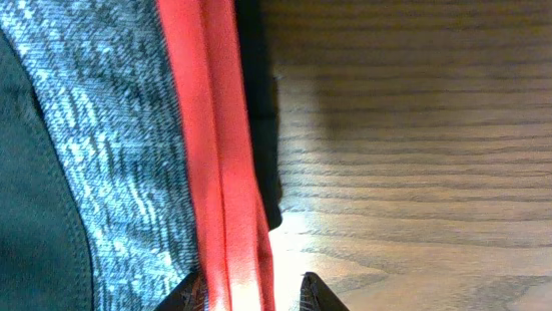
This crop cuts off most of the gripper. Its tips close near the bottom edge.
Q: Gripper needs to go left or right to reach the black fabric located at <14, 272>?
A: Left, that's it.
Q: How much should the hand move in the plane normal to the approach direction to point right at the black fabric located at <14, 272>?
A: You'd move 10.5 cm left and 2.4 cm down.
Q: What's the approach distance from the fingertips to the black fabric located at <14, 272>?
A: 3.8 cm in the pointing direction.
